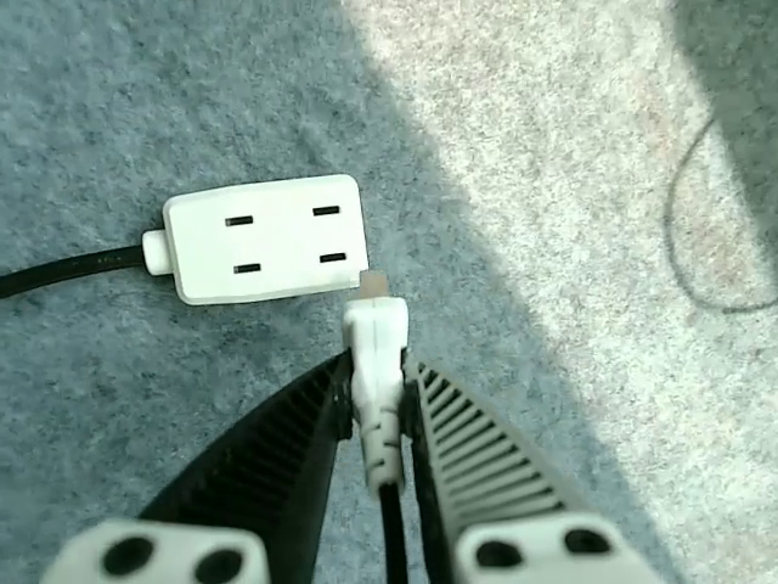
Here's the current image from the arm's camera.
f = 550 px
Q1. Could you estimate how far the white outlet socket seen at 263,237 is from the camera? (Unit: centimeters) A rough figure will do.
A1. 14 centimeters

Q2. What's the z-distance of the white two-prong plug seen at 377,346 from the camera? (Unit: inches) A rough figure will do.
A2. 5 inches

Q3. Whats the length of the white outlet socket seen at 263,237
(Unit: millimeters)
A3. 59 millimeters

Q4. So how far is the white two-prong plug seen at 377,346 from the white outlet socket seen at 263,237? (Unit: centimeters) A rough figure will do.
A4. 4 centimeters

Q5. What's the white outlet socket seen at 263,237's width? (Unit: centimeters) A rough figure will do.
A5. 3 centimeters

